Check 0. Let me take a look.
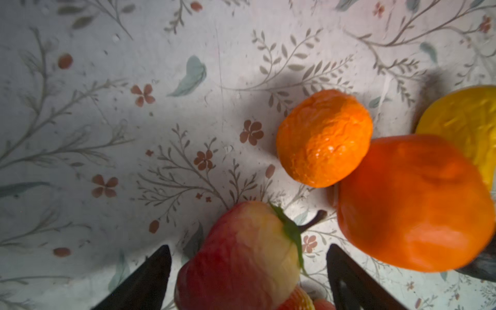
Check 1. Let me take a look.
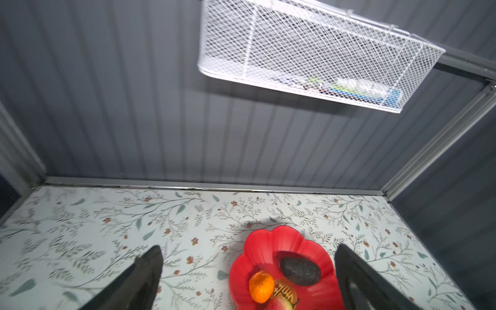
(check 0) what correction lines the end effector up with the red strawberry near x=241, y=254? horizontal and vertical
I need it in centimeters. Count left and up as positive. (0.3, 1.4)
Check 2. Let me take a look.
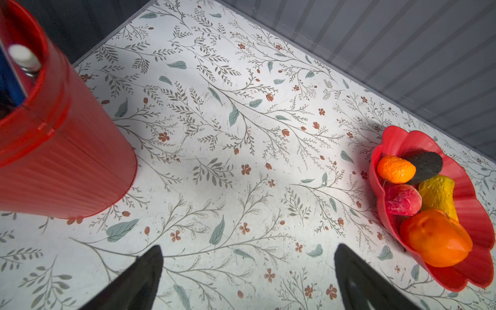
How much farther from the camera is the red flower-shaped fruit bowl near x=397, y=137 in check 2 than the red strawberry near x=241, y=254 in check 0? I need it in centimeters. 25.9
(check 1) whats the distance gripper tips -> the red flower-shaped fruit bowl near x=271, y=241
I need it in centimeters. 37.4
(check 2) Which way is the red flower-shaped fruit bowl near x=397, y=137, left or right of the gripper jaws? right
